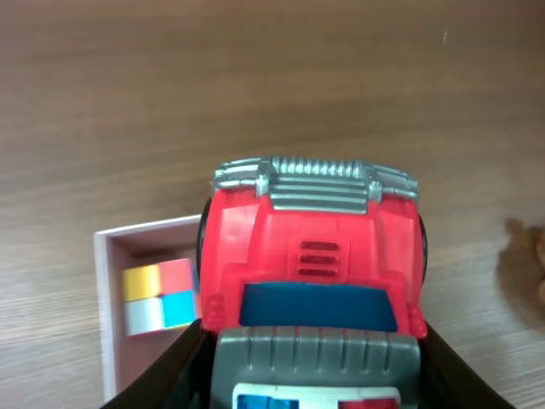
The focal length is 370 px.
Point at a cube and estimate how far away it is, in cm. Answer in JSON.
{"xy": [178, 302], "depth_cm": 28.1}
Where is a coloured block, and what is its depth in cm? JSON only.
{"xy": [141, 277], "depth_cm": 28.4}
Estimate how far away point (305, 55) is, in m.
0.44
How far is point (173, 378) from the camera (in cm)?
6.2
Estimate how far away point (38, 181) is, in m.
0.34
